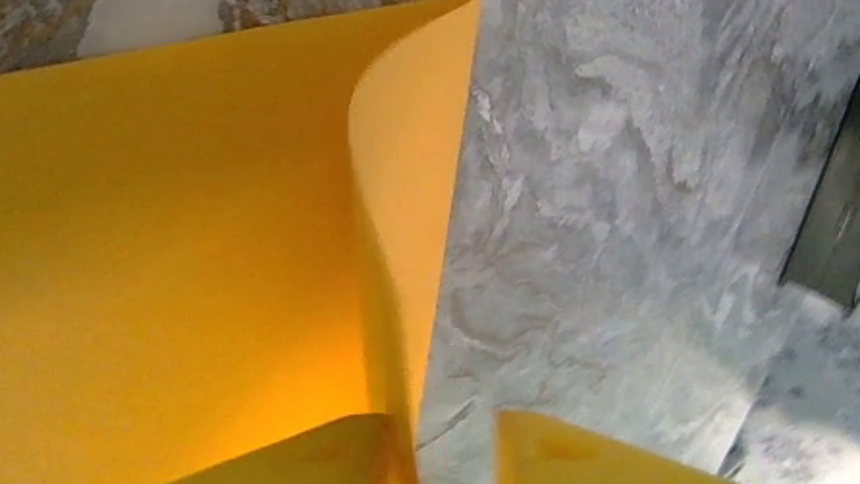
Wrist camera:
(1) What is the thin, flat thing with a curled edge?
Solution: A sheet of paper
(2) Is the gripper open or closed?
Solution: The gripper is open, with a gap between its fingers.
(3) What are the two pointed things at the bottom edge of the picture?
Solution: The gripper's fingers
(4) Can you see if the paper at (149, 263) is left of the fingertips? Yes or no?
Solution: Yes.
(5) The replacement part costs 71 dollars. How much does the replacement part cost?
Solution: 71 dollars
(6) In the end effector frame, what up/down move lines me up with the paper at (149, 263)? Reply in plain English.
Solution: Moving 0.5 inches up aligns it.
